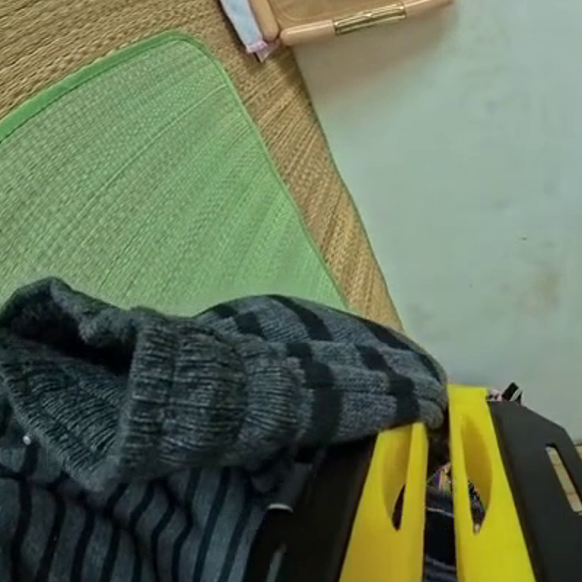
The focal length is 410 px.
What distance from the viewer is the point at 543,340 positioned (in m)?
1.05

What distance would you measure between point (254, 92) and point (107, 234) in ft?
1.17

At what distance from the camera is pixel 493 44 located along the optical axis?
23.77 inches

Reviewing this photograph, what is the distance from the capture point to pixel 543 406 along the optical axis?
1275mm

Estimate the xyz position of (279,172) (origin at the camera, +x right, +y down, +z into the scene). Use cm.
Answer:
(-2.3, -17.1, 61.4)

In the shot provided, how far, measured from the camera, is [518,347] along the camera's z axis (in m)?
1.09

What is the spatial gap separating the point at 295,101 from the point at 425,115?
0.24 meters

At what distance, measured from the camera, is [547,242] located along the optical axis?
0.83 m

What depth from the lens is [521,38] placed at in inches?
22.83

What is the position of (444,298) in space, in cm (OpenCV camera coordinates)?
(39.5, 1.0, 103.1)

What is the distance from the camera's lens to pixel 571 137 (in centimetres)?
66.2

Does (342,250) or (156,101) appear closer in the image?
(156,101)

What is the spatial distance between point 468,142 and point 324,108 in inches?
11.03

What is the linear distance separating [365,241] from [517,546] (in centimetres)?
90.0

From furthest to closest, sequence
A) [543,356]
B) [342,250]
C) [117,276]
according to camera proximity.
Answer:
[543,356] > [342,250] > [117,276]

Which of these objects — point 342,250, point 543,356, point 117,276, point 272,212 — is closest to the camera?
point 117,276

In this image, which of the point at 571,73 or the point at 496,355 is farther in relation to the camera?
the point at 496,355

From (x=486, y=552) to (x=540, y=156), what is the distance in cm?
85.2

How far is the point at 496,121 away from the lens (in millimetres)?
694

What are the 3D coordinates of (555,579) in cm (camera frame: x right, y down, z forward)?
(4.2, 4.8, 4.7)

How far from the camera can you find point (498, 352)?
112.8cm

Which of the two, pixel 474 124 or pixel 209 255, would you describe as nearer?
pixel 209 255

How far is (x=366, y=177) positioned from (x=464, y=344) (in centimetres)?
60.4
